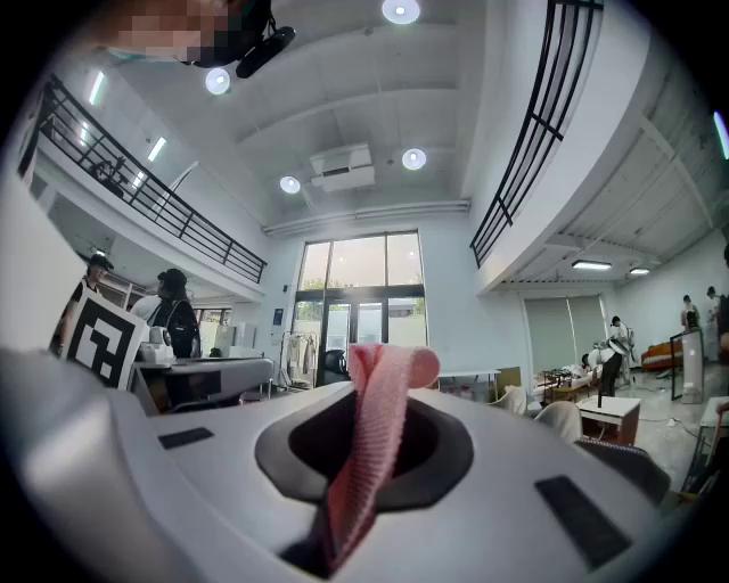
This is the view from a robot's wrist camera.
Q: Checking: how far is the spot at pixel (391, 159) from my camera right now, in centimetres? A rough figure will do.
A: Approx. 381 centimetres.
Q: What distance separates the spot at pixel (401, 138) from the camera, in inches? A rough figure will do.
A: Approx. 130 inches.
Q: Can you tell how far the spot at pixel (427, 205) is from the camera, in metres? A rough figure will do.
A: Approx. 4.03 metres.
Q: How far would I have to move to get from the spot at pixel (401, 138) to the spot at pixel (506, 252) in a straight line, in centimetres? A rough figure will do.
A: Approx. 362 centimetres.
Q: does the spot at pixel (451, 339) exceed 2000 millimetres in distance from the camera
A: Yes.
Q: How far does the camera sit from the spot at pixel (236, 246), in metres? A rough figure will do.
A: Approx. 3.96 metres.
